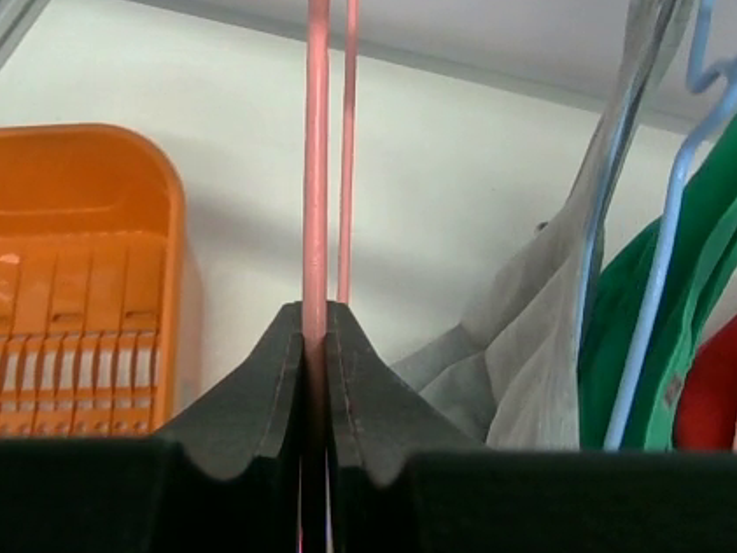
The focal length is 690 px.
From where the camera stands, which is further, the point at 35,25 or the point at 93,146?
the point at 35,25

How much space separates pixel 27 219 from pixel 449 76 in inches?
16.96

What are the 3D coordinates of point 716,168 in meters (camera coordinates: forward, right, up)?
(0.337, 0.167, 0.052)

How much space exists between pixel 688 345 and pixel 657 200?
1.164ft

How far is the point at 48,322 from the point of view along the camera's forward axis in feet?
1.84

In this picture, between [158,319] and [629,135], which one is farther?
[158,319]

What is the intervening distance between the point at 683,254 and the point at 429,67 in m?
0.42

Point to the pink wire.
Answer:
(317, 76)

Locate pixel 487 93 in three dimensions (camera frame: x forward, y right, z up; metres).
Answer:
(0.695, 0.120, 0.186)

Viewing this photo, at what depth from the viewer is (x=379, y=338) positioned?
1.930ft

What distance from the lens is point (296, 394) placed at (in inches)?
3.87

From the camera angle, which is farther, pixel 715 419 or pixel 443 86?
pixel 443 86

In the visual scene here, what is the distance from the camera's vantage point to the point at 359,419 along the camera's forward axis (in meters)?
0.09

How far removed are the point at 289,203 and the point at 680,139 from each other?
0.39 meters

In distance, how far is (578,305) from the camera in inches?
11.22

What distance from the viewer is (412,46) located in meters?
0.71

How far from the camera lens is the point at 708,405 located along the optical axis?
20.50 inches

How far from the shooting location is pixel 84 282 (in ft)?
1.89
